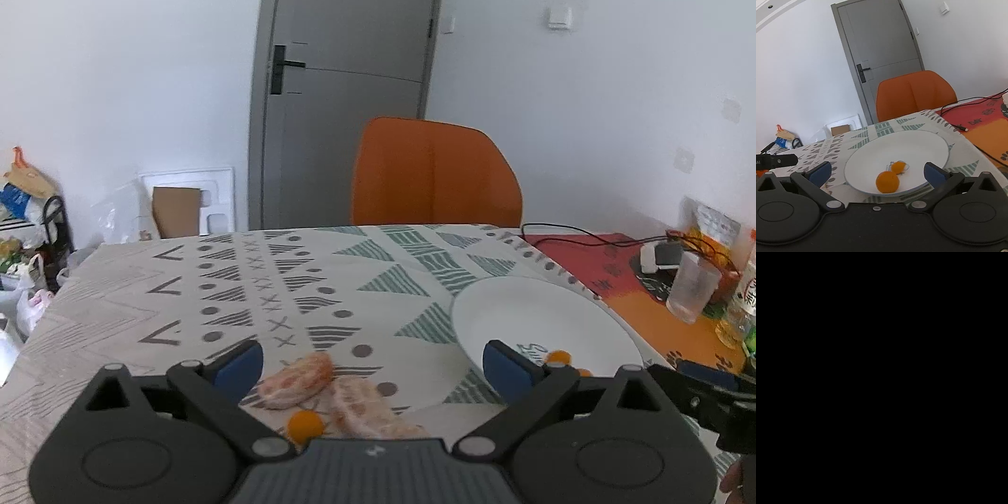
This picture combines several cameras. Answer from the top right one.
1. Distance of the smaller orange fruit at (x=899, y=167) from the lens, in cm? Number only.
25.2
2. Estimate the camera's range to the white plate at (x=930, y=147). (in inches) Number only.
11.4
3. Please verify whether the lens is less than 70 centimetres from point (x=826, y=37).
no
